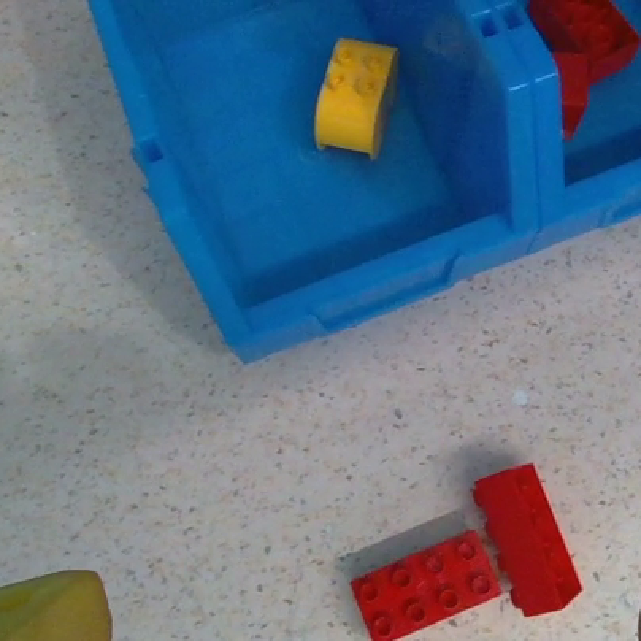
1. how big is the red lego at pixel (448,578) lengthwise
about 6.3 centimeters
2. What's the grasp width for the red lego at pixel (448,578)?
about 3.1 centimeters
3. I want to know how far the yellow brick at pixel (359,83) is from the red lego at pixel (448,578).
about 25.2 centimeters
